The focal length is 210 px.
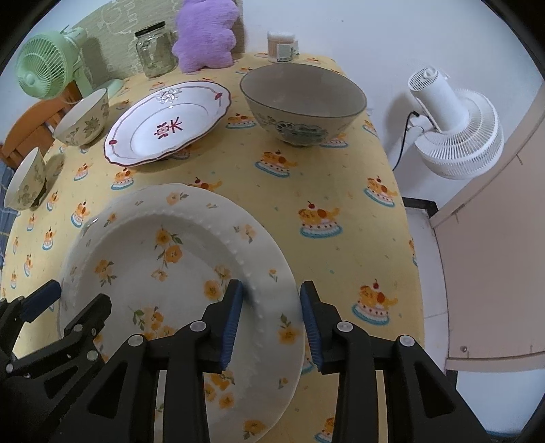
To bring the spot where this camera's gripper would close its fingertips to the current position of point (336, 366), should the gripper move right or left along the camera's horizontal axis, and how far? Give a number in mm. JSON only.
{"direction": "right", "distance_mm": 23}

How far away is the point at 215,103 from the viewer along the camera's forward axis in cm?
22.5

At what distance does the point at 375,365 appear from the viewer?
64 mm

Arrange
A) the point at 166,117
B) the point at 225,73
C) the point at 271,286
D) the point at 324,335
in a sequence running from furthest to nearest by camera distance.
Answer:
the point at 225,73, the point at 166,117, the point at 271,286, the point at 324,335

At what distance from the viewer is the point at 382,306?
15.3cm

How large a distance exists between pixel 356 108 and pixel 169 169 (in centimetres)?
20.5

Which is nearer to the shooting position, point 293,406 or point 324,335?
point 324,335

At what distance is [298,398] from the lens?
123 mm

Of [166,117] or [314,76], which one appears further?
[166,117]

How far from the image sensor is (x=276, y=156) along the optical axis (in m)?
0.21

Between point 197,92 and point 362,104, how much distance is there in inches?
8.89

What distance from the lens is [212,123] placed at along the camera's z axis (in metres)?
0.19

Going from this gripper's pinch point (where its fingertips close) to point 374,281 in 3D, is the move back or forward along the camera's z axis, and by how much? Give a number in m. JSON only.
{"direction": "forward", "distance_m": 0.032}

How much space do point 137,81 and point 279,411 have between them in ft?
2.06

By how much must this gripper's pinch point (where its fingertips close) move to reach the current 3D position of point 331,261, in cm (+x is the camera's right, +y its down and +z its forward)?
(4.9, -1.3, 3.9)

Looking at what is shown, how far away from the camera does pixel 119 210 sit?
0.14 m

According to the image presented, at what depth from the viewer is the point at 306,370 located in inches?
5.25

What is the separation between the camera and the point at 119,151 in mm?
195

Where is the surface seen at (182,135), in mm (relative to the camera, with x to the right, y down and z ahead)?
(-109, -121, 224)

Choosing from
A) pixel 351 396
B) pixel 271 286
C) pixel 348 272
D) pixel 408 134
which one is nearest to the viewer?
pixel 351 396

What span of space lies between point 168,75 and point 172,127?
24.6 cm

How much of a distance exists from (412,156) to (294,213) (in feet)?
2.70

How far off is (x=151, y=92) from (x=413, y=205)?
1298 millimetres

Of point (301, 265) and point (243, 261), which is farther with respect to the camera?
point (301, 265)

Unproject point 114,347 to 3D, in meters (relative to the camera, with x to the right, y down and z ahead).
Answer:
(-0.125, 0.091, 0.114)

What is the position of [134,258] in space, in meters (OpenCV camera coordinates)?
(-0.108, 0.020, 0.141)

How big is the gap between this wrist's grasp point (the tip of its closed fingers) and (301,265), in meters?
0.05
